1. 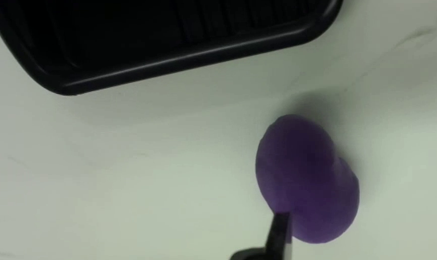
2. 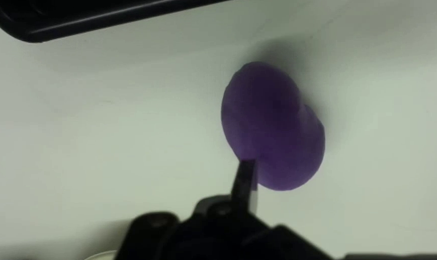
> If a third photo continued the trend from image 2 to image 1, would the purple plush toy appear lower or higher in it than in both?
Lower.
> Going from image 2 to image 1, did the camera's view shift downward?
No.
